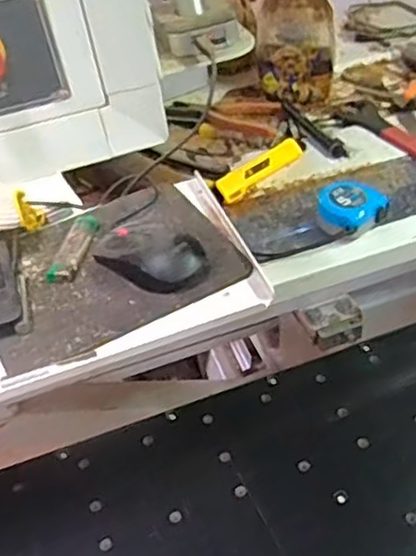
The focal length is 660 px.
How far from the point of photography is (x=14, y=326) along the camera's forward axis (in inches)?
21.40

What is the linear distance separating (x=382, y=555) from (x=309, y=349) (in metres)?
0.59

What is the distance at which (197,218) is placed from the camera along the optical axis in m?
0.64

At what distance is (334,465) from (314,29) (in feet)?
1.97

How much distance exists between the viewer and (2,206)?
0.60 metres

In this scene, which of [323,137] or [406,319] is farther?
[406,319]

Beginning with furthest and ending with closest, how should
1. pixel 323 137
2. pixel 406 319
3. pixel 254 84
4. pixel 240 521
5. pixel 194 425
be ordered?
pixel 406 319 → pixel 254 84 → pixel 323 137 → pixel 194 425 → pixel 240 521

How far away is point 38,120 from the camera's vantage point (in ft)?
2.13

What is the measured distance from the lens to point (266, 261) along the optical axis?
734 millimetres

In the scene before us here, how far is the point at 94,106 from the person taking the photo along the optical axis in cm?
66.3

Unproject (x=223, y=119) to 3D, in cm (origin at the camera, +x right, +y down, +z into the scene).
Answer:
(2.2, -22.1, 93.5)

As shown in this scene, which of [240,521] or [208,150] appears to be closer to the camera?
[240,521]

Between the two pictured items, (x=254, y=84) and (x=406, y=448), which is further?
(x=254, y=84)

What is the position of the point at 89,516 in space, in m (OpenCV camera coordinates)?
(-0.119, 0.241, 0.662)

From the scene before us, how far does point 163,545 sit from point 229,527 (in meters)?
0.07

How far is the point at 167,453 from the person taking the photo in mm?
714

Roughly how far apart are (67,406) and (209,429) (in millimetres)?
479

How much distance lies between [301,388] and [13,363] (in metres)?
0.36

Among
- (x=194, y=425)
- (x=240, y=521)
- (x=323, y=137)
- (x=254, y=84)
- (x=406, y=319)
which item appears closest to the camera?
(x=240, y=521)

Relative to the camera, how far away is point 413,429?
27.73 inches

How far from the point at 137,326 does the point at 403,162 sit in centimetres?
48.7

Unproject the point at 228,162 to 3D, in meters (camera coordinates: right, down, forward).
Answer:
(0.028, -0.152, 0.885)

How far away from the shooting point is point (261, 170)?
84.3cm
